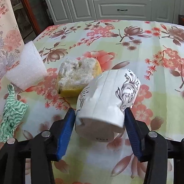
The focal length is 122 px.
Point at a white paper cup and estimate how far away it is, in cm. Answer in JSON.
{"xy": [107, 103], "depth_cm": 10.6}
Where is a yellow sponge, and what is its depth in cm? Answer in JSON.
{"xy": [76, 79], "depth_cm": 15.9}
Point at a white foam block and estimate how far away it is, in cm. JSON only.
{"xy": [27, 71], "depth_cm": 18.7}
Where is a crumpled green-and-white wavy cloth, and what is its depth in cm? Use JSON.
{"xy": [9, 115], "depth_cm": 13.9}
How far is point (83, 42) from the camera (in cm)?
26.9
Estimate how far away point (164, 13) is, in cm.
115.1
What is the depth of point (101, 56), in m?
0.224
